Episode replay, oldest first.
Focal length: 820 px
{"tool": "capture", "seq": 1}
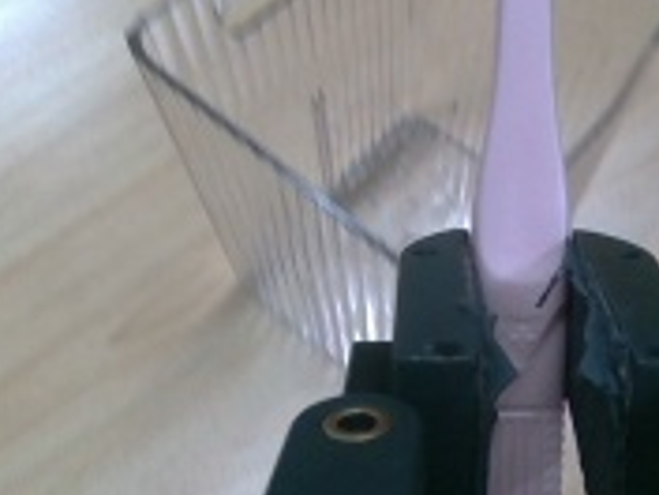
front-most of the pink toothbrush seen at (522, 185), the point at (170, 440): the pink toothbrush seen at (522, 185)
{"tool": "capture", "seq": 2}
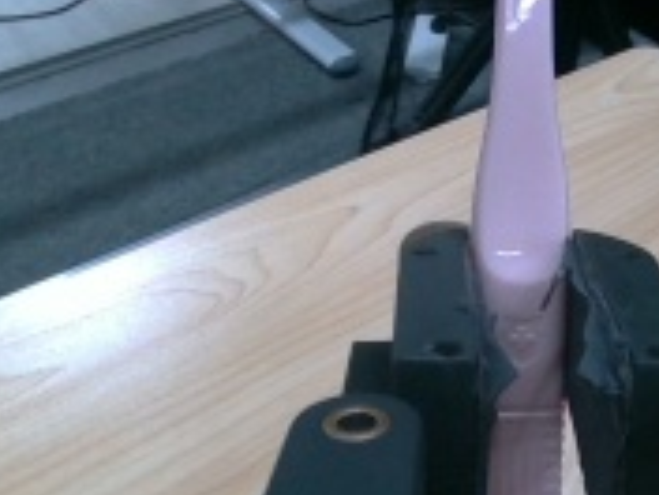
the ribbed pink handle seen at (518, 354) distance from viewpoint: 9 centimetres
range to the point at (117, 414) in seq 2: 32 centimetres
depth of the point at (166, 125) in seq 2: 149 centimetres
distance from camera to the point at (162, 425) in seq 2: 32 centimetres
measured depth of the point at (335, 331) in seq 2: 35 centimetres
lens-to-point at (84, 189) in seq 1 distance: 31 centimetres
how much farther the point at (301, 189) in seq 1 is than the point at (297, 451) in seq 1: 11 centimetres
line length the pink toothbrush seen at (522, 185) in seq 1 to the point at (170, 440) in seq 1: 20 centimetres
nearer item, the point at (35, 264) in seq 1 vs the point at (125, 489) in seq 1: the point at (125, 489) in seq 1
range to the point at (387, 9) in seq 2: 179 centimetres
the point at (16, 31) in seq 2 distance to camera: 169 centimetres
